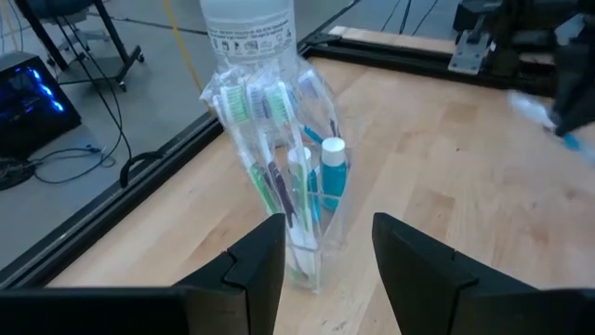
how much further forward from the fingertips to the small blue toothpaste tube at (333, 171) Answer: 19.0 cm
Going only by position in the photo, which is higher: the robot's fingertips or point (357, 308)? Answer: The robot's fingertips
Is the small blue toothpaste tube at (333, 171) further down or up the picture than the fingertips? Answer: Up
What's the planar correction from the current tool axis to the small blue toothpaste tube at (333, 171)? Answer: Right: 2.3 cm and down: 5.0 cm
